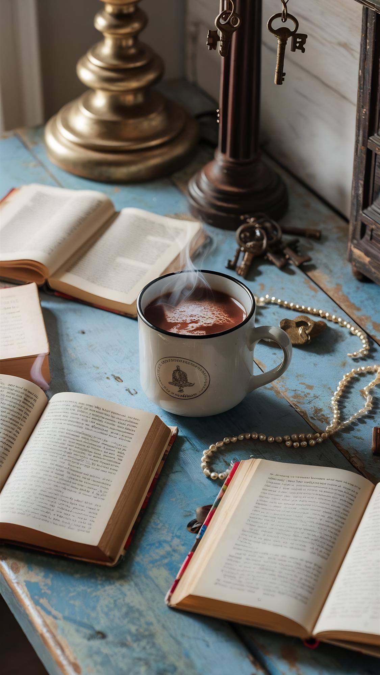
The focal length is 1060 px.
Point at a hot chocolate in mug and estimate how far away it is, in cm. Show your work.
Pixel: (203, 355)
Edges: (140, 353), (290, 351)
Size in pixels = √((290 − 140)² + (353 − 351)²) = 150 px
Actual size ≈ 12.2 cm
Depth = focal length × actual size / size in pixels = 1060 × 12.2 / 150 = 86.2 cm
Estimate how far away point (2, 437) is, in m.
0.848
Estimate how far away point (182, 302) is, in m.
0.897
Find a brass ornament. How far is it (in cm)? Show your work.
Pixel: (301, 328)
Edges: (280, 327), (324, 328)
Size in pixels = √((324 − 280)² + (328 − 327)²) = 44 px
Actual size ≈ 4.2 cm
Depth = focal length × actual size / size in pixels = 1060 × 4.2 / 44 = 101.2 cm
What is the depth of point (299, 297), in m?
1.052
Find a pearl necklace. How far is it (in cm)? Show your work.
Pixel: (334, 397)
Edges: (222, 480), (365, 335)
Size in pixels = √((365 − 222)² + (480 − 335)²) = 204 px
Actual size ≈ 17.1 cm
Depth = focal length × actual size / size in pixels = 1060 × 17.1 / 204 = 88.9 cm
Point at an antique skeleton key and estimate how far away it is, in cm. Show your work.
Pixel: (281, 44)
Edges: (278, 83), (280, 13)
Size in pixels = √((280 − 278)² + (83 − 13)²) = 70 px
Actual size ≈ 5.7 cm
Depth = focal length × actual size / size in pixels = 1060 × 5.7 / 70 = 86.3 cm
